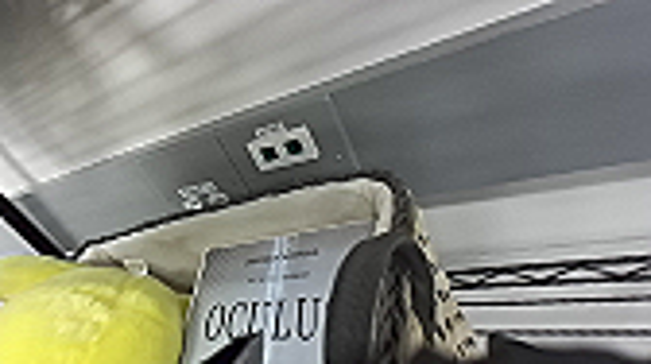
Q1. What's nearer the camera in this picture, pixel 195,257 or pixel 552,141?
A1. pixel 552,141

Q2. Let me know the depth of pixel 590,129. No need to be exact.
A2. 242 mm

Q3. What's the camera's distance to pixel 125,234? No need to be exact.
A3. 365 mm

